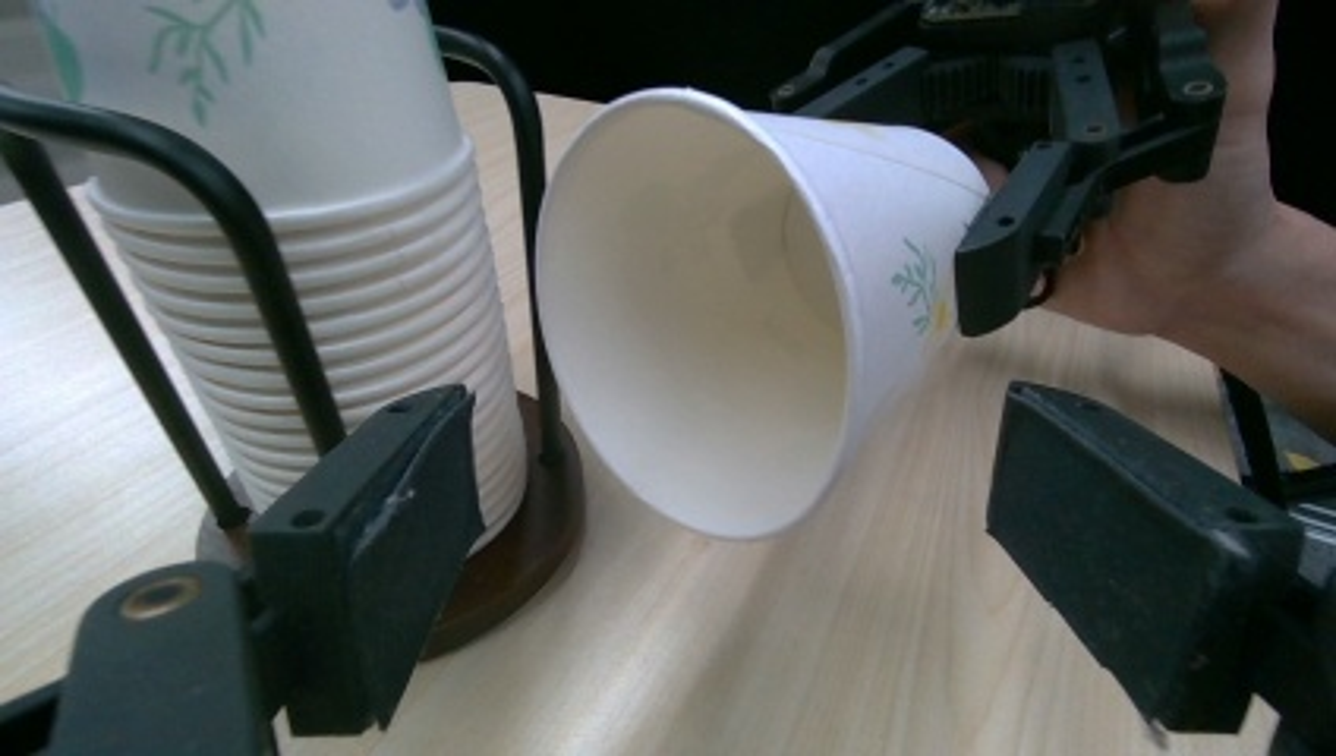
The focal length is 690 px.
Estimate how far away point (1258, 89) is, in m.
0.172
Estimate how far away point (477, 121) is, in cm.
53.9
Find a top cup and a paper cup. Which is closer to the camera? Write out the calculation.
Top cup: at (256, 74), depth ≈ 10.7 cm
Paper cup: at (748, 234), depth ≈ 16.4 cm
Compare the depths: 10.7 < 16.4
Closer to the camera: top cup
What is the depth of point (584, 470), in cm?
22.7
